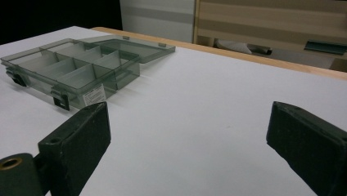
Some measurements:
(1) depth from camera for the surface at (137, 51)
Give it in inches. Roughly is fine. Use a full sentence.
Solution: By my estimate, the surface at (137, 51) is 17in from the camera.
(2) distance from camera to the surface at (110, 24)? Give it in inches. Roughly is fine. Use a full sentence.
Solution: The surface at (110, 24) has a depth from the camera of 57in.
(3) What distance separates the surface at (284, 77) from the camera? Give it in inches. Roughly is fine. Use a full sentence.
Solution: The distance between the lens and the surface at (284, 77) is 13in.
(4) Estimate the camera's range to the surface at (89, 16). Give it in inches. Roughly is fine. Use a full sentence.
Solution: The camera sees the surface at (89, 16) at a depth of 49in.
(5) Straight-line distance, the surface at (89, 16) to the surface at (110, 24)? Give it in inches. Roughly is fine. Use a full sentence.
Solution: Taking depth into account, the surface at (89, 16) and the surface at (110, 24) are 8in apart.
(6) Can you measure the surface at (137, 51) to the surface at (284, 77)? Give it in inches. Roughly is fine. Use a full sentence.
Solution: Between the surface at (137, 51) and the surface at (284, 77), the distance is 13in.
